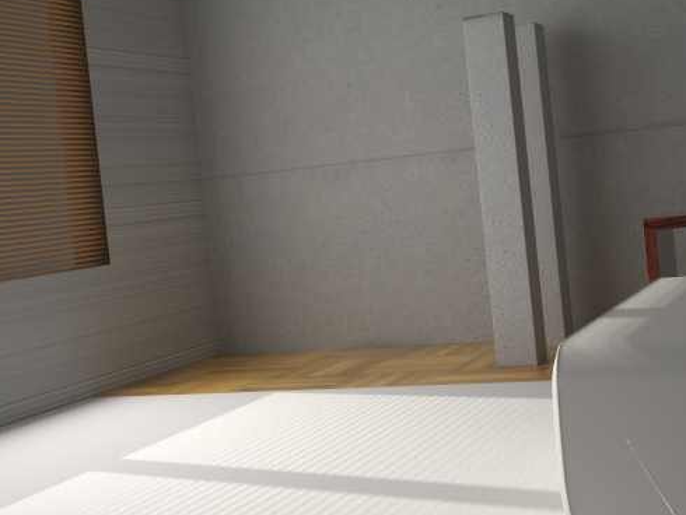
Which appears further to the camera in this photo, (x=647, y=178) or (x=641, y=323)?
(x=647, y=178)

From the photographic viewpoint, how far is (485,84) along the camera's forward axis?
588 centimetres

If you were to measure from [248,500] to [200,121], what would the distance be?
412 centimetres

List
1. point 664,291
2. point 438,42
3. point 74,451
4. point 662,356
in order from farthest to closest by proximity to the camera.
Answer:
point 438,42 → point 74,451 → point 664,291 → point 662,356

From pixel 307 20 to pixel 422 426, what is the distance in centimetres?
329

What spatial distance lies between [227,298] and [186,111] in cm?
117

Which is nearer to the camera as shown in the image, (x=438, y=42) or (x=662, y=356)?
(x=662, y=356)

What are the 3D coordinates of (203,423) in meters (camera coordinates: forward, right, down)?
(5.28, -0.59, 0.71)

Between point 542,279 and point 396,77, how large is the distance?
1.48m

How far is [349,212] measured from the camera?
7.24m

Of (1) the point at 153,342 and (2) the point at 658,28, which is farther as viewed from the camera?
(1) the point at 153,342

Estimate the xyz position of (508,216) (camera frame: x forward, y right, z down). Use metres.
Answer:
(5.89, 0.79, -0.20)

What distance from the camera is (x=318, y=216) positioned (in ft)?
24.0

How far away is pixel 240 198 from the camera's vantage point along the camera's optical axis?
752cm

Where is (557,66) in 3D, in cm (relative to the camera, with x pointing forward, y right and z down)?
(669, 117, -104)

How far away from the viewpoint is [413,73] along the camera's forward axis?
23.0 feet

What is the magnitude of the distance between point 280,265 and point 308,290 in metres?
0.23

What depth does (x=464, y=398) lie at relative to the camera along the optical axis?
5.23 m

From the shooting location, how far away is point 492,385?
5.47 metres

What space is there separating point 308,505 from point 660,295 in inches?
47.2

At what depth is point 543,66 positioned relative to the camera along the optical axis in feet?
21.3

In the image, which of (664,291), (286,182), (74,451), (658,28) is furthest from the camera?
(286,182)

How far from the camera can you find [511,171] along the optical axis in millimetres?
5865
